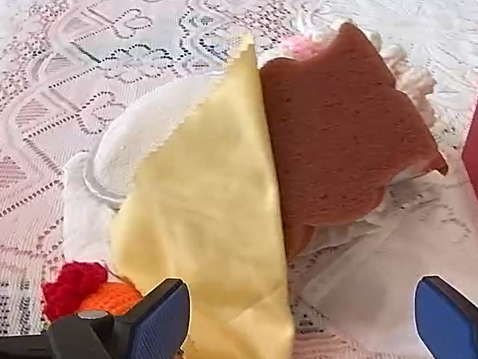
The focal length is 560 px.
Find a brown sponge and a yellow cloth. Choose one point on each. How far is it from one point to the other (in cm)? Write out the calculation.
Brown sponge: pixel (346, 131), depth: about 22.4 cm
Yellow cloth: pixel (197, 218), depth: about 24.0 cm
Offset in the image plane: about 7.4 cm
Depth offset = 24.0 - 22.4 = 1.6 cm
Straight-line distance = sqrt(offset in the image plane^2 + depth offset^2) = sqrt(7.4^2 + 1.6^2) = 7.6 cm
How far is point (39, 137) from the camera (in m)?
0.356
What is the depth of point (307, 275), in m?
0.284
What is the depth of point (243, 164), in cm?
23.5
